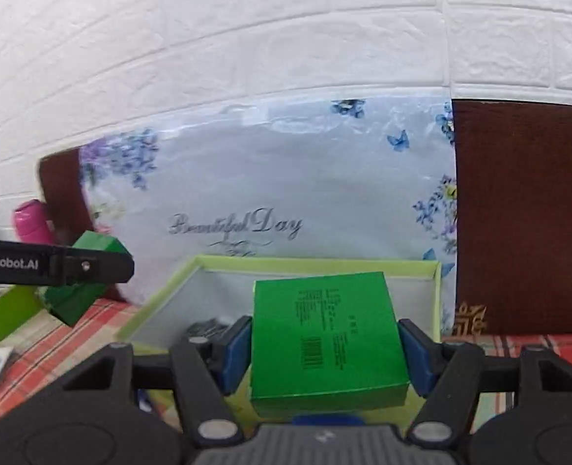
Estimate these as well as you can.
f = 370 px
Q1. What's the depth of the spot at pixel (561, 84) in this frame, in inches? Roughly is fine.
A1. Around 9 in.

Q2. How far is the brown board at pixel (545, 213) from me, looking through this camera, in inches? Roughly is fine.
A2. Around 11 in.

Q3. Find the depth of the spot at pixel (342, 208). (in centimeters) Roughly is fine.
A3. Around 34 cm.

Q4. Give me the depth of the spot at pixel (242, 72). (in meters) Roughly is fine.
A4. Around 0.35 m.

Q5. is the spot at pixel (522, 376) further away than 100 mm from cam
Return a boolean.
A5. False

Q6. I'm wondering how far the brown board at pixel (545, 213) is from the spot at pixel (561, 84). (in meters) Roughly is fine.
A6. Around 0.12 m.

